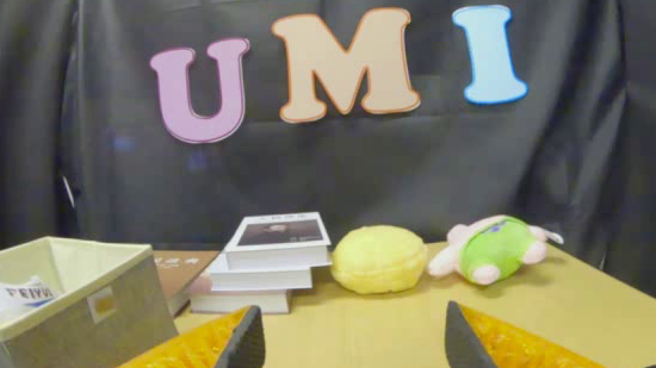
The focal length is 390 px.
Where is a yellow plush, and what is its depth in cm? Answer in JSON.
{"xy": [378, 255], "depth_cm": 62.8}
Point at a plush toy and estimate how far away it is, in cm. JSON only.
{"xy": [494, 245], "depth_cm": 60.9}
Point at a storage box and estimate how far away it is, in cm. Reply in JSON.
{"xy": [101, 323], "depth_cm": 28.7}
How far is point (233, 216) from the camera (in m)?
1.102
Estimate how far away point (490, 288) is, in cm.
61.7
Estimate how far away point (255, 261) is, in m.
0.598
